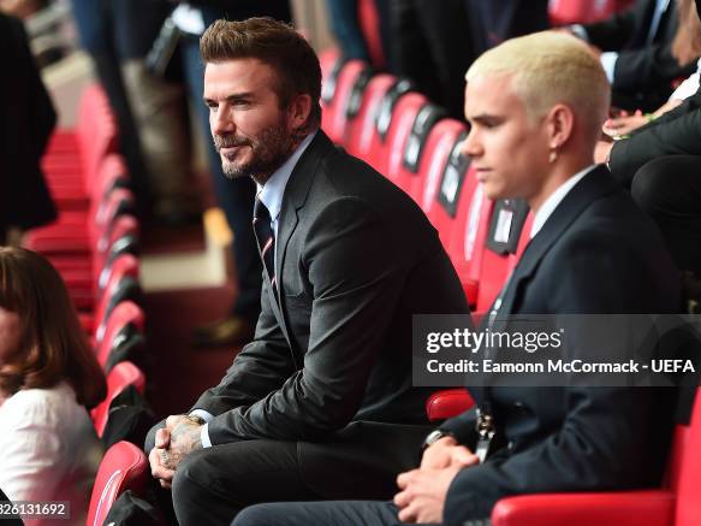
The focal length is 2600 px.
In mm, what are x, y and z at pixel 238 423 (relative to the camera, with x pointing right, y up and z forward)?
(-182, -260, 4238)

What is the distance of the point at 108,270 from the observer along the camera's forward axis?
23.8 feet

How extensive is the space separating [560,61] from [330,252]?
87 centimetres

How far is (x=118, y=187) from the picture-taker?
905 cm

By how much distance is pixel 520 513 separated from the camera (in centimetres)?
312

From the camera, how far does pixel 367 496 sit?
13.7 ft

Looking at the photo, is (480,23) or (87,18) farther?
(87,18)

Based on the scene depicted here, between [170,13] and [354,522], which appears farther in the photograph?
[170,13]

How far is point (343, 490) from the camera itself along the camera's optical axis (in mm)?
4129

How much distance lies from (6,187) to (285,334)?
4455 mm

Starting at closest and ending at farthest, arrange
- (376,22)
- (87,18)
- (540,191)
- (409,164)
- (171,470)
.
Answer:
(540,191) → (171,470) → (409,164) → (376,22) → (87,18)

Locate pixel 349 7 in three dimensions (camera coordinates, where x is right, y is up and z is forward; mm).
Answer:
(-5, 1084, 11078)

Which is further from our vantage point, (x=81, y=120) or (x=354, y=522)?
(x=81, y=120)

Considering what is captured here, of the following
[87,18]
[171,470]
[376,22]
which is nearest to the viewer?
[171,470]

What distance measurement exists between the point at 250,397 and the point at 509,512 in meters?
1.66

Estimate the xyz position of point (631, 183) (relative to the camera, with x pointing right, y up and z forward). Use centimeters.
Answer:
(49, 14, 455)

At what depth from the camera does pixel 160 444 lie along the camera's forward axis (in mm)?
4312

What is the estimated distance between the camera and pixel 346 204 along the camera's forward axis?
4145mm

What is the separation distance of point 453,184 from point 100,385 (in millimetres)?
1664

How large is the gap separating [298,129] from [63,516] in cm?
85

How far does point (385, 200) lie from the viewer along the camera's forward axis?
4192 millimetres

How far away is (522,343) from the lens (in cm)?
334

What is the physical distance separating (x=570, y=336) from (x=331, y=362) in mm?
915
